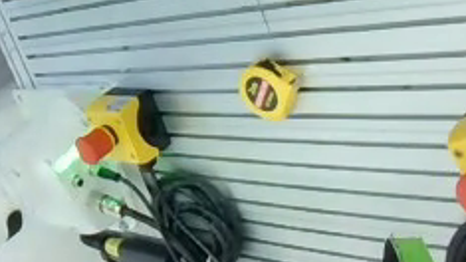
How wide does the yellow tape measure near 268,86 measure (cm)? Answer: The yellow tape measure near 268,86: about 6.0 cm.
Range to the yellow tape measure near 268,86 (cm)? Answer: Roughly 70.5 cm.
